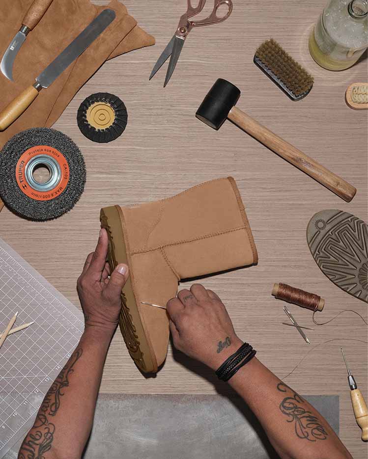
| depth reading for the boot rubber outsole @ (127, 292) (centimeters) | 110.5 |
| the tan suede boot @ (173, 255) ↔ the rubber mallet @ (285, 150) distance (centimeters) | 26.4 |
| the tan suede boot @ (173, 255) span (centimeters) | 30.5 |
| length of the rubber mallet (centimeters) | 30.1 |
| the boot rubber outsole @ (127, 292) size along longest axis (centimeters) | 26.9 |
